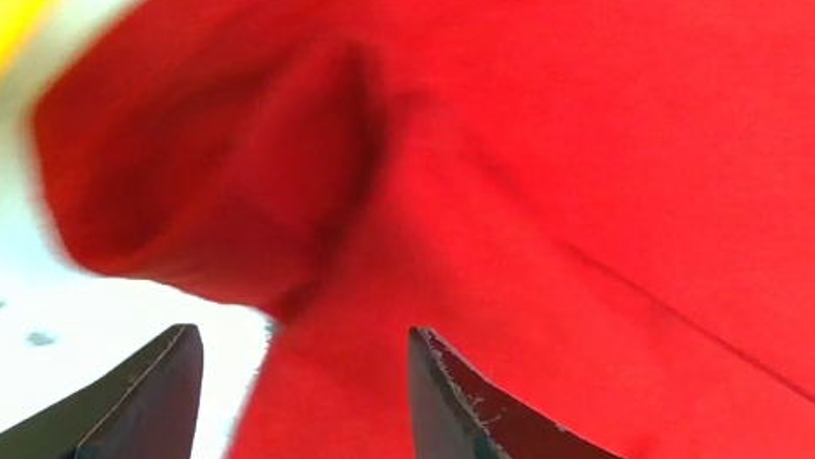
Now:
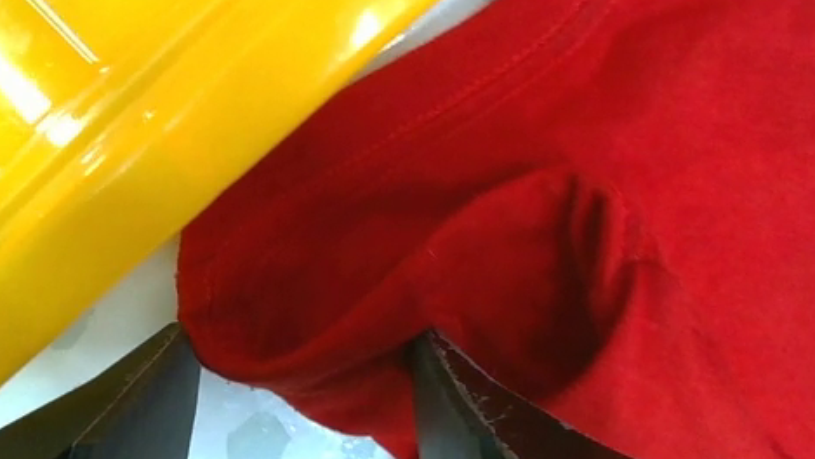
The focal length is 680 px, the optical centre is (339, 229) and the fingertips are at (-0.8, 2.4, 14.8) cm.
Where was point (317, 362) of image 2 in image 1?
[174, 247]
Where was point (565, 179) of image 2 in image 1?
[347, 51]
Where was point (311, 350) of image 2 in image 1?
[168, 237]
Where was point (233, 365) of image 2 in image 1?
[102, 261]
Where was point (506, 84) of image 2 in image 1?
out of view
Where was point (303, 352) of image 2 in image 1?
[161, 240]
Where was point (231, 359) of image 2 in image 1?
[99, 255]
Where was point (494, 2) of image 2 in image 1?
out of view
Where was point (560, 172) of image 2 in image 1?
[341, 45]
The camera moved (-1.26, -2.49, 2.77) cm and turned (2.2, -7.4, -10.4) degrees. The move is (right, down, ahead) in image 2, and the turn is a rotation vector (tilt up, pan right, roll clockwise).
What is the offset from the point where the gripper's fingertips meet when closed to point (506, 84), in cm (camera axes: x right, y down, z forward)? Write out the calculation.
In image 1: out of view, so can't triangulate
Depth by eye ~ 13.6 cm
Right of the camera = (x - centre x) * depth / focal length = (506 - 339) * 13.6 / 680 = 3.3 cm
Down from the camera = (y - centre y) * depth / focal length = (84 - 229) * 13.6 / 680 = -2.9 cm
From the fingertips = (right, down, depth) - fingertips = (3.3, -2.9, 13.6) - (-0.8, 2.4, 14.8) = (4.1, -5.3, -1.2) cm
Between the fingers? no
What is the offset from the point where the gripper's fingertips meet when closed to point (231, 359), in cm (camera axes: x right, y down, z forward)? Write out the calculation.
In image 1: (99, 255)
Lens distortion: small
With the camera's turn undone = (99, 255) rotated by (-2.2, 7.4, 10.4) degrees = (190, 245)
Disparity in y = 245 - 359 = -114 px
Pixels from centre = 245 - 229 = 16 px
Depth = (focal length * move down - pixels from centre * move ahead) / disparity = (680 * (-2.49) - 16 * 2.77) / (-114) = (-1693.2 - 44.32) / (-114) = -1737.52 / (-114) = 15.2 cm
Right of the camera = (x - centre x) * depth / focal length = (231 - 339) * 15.2 / 680 = -2.4 cm
Down from the camera = (y - centre y) * depth / focal length = (359 - 229) * 15.2 / 680 = 2.9 cm
From the fingertips = (right, down, depth) - fingertips = (-2.4, 2.9, 15.2) - (-0.8, 2.4, 14.8) = (-1.6, 0.5, 0.4) cm
Between the fingers? yes
